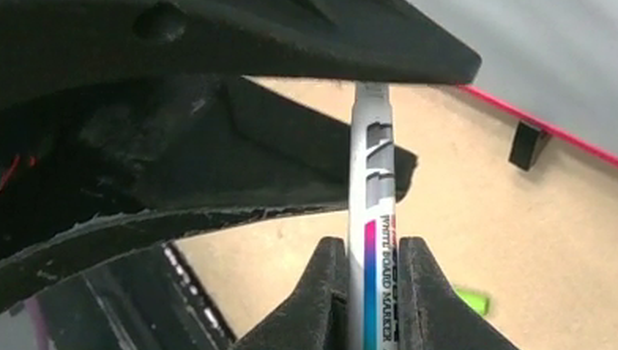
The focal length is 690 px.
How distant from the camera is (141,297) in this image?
47.4 centimetres

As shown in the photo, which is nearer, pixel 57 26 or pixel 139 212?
pixel 57 26

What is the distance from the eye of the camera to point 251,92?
19.5 cm

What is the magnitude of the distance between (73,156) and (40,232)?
21mm

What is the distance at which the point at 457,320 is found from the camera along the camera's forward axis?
3.77 inches

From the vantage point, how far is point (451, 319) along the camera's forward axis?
0.313ft

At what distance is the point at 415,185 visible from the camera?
0.41m

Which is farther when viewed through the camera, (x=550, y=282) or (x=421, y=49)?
(x=550, y=282)

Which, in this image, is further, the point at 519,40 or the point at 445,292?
the point at 519,40

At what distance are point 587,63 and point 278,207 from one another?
21.3 cm

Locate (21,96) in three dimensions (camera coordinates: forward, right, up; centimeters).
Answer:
(11.4, -4.5, 1.2)

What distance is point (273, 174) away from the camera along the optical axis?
0.18 metres

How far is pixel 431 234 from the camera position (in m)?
0.41

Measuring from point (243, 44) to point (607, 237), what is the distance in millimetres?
300

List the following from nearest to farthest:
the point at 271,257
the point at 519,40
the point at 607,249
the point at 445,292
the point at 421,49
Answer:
the point at 445,292 → the point at 421,49 → the point at 519,40 → the point at 607,249 → the point at 271,257

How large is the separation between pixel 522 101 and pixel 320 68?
0.818 ft

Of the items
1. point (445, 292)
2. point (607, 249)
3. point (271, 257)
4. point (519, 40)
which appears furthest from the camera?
point (271, 257)

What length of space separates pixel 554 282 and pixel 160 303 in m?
0.26

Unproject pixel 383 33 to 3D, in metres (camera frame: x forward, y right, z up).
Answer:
(0.149, 0.017, 0.031)

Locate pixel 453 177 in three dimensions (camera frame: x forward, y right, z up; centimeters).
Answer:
(40.4, 8.7, -0.1)

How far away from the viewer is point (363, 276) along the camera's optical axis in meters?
0.12

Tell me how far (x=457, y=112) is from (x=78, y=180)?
11.24 inches

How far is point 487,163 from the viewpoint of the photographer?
0.40 metres
